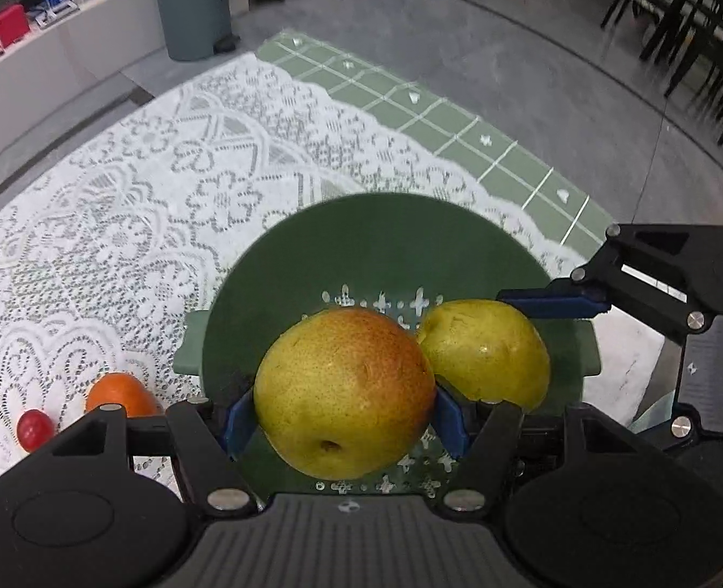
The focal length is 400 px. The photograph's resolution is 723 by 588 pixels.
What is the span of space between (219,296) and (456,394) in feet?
0.420

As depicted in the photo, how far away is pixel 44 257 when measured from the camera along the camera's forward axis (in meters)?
0.284

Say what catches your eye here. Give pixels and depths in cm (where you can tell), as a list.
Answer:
- green pear (486, 349): 16.2 cm
- dark green colander bowl (379, 240): 25.8 cm
- small red fruit (34, 429): 19.5 cm
- green checked cloth (454, 115): 41.4 cm
- white lace cloth (131, 186)
- red-blushed yellow pear (346, 391): 10.8 cm

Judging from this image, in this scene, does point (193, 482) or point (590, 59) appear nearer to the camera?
point (193, 482)

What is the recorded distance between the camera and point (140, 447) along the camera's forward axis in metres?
0.086

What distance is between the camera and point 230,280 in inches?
7.88

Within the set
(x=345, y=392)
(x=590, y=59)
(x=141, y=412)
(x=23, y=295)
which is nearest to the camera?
(x=345, y=392)

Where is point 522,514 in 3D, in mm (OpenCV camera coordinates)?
(26, 36, 54)

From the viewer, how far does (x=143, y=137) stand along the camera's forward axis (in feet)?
1.187

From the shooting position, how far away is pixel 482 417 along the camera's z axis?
106 millimetres

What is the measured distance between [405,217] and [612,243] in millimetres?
127

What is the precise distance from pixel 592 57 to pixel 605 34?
0.649 metres

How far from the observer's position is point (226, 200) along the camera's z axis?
12.90 inches

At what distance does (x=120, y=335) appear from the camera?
0.261m

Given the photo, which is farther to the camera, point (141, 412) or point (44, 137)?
point (44, 137)

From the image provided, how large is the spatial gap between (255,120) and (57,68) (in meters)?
1.189

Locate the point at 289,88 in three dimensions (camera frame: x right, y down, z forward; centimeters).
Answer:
(-8.2, -23.5, 41.4)

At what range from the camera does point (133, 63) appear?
44.48 inches
